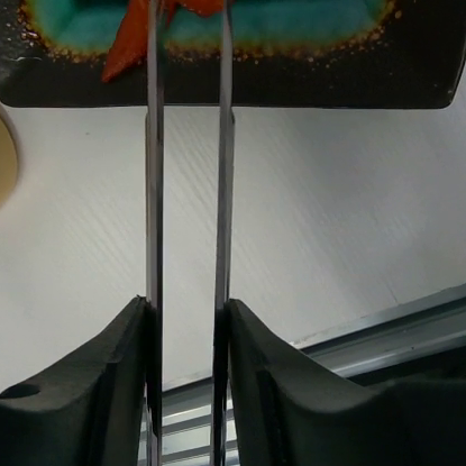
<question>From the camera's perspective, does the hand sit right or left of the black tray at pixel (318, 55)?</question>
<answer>left</answer>
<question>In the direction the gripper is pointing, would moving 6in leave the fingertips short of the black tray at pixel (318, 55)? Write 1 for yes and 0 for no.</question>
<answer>0</answer>
